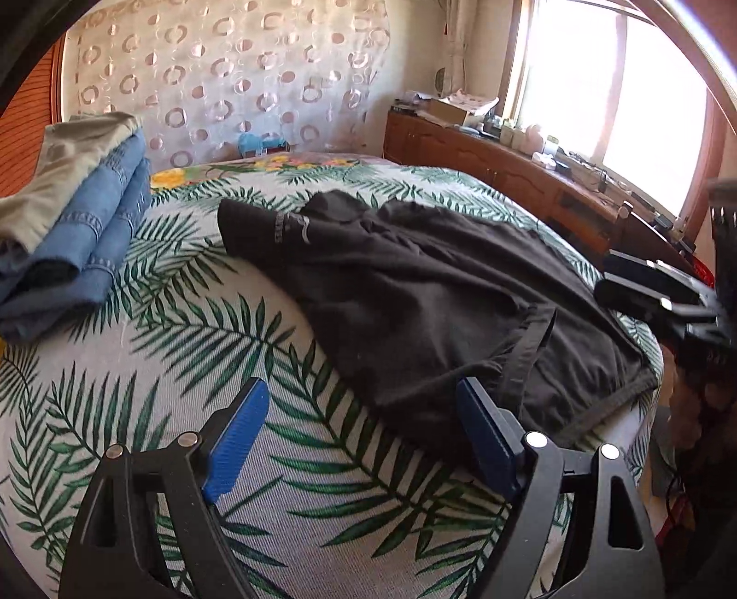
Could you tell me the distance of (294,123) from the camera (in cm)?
164.3

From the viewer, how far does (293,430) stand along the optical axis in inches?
4.67

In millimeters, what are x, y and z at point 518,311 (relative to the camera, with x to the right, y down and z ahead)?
(104, 1, 169)

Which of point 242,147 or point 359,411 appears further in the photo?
point 242,147

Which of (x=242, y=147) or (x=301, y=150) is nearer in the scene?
(x=242, y=147)

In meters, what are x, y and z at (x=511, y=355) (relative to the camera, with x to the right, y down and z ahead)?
(0.077, 0.024, 0.132)

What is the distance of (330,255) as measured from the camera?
0.597ft

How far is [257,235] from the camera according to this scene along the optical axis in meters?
0.184

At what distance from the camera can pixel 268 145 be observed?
1630mm

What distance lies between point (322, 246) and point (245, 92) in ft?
6.405

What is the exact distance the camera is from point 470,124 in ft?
4.611

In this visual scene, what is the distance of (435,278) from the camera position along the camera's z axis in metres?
0.176

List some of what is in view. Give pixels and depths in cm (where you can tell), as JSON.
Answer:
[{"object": "wooden cabinet", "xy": [507, 171], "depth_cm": 120.6}, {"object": "grey-green garment", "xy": [54, 179]}, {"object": "palm-leaf bedspread", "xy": [184, 323], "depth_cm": 15.2}]

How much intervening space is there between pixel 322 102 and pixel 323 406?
211.2 cm

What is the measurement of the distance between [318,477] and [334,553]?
3.5cm

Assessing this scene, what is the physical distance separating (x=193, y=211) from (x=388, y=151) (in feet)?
6.985

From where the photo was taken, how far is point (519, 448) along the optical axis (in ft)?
0.220

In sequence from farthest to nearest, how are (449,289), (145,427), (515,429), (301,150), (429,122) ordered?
(301,150) → (429,122) → (449,289) → (145,427) → (515,429)
